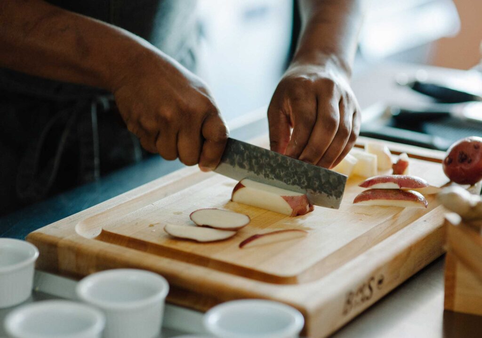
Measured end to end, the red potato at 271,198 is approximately 9.2 cm.
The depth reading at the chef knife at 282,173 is 108.7 cm.
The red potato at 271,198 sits 107.3 cm from the camera.
